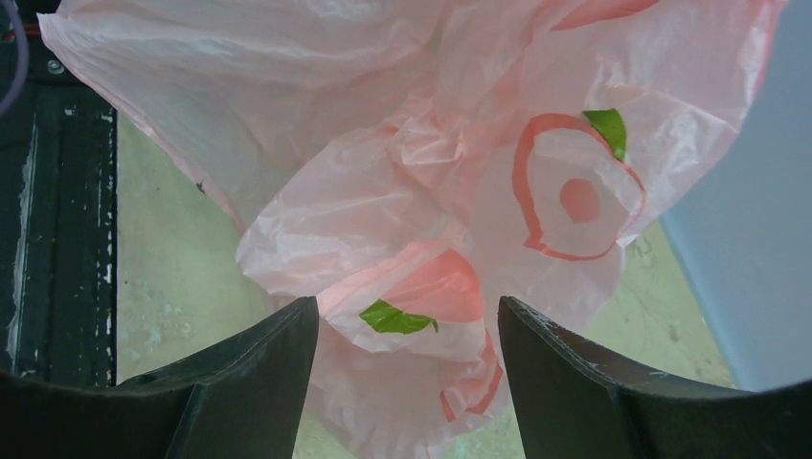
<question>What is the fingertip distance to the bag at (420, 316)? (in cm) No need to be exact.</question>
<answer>About 2 centimetres straight-line.</answer>
